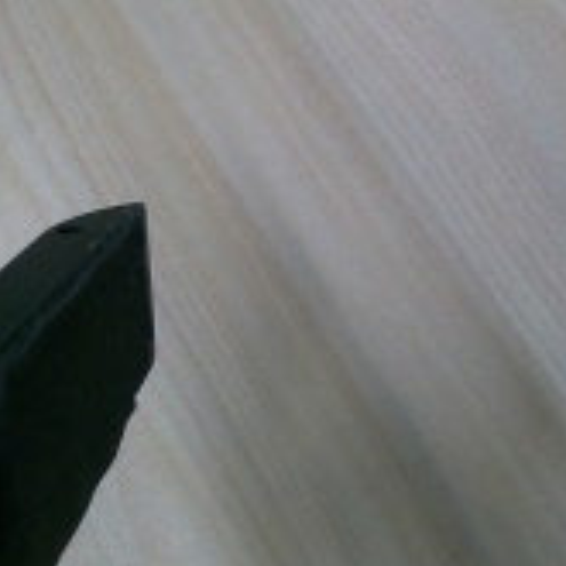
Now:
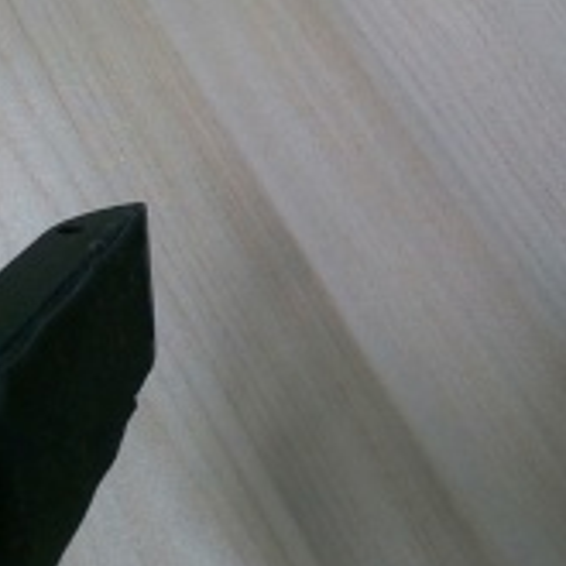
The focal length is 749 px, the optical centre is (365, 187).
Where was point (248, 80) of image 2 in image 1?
[256, 147]
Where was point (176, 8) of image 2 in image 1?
[189, 80]
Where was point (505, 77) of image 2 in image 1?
[488, 147]
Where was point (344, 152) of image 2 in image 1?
[344, 214]
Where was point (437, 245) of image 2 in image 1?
[428, 299]
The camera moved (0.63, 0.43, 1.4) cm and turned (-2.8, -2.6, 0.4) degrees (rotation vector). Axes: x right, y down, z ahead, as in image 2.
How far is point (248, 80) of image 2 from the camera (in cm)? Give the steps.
Same point in image 1: (256, 147)
Lens distortion: small
Without the rotation = (256, 147) rotated by (2.8, 2.6, -0.4) degrees = (290, 111)
Shift in x = 290 - 248 = 42 px
Pixels from centre = 290 - 365 = -75 px
Depth = (focal length * move right - pixels from centre * move ahead) / shift = (749 * 0.63 - (-75) * 1.4) / 42 = (471.87 - (-105)) / 42 = 576.87 / 42 = 13.7 cm
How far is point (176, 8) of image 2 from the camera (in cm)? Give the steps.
Same point in image 1: (189, 80)
Lens distortion: small
Without the rotation = (189, 80) rotated by (2.8, 2.6, -0.4) degrees = (222, 45)
Shift in x = 222 - 176 = 46 px
Pixels from centre = 222 - 365 = -143 px
Depth = (focal length * move right - pixels from centre * move ahead) / shift = (749 * 0.63 - (-143) * 1.4) / 46 = (471.87 - (-200.2)) / 46 = 672.07 / 46 = 14.6 cm
